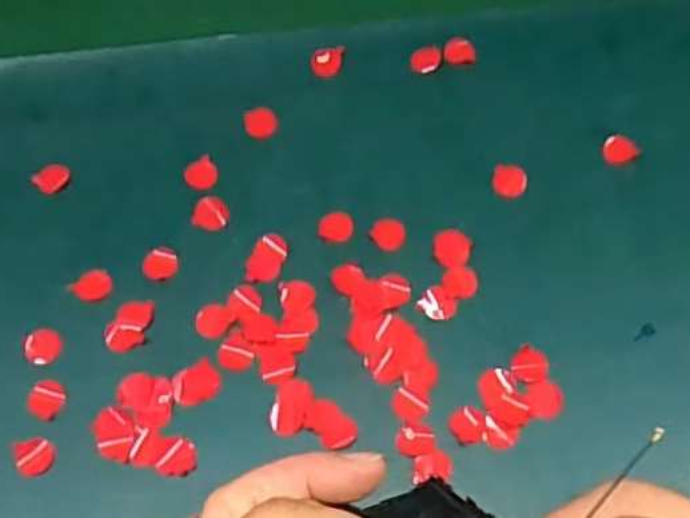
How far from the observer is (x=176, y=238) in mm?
396

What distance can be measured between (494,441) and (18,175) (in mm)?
273

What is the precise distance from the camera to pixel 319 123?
0.421 meters

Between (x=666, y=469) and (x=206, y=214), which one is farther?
(x=206, y=214)

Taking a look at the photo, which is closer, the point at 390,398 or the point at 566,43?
the point at 390,398

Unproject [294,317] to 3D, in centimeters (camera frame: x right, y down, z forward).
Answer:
(-2.3, 2.7, 37.2)

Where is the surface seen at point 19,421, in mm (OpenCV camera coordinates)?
(-143, 71, 356)

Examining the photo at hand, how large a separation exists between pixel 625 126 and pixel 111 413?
11.31 inches

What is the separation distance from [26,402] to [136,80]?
0.180 m

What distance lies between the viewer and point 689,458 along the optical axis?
1.095 ft

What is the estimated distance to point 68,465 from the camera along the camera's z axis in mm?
348

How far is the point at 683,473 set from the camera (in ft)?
1.085

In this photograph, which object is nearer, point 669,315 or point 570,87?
point 669,315

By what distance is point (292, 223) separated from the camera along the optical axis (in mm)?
394

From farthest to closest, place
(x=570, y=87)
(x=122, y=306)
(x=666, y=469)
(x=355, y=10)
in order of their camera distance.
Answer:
(x=355, y=10) → (x=570, y=87) → (x=122, y=306) → (x=666, y=469)

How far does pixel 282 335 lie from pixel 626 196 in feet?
0.596

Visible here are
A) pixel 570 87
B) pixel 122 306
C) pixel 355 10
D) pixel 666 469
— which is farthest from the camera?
pixel 355 10

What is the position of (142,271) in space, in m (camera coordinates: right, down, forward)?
(-0.097, 0.006, 0.389)

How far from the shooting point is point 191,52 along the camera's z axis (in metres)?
0.444

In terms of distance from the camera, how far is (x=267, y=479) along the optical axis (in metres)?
0.237

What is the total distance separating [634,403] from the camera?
34.5cm

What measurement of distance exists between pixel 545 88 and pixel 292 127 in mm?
134
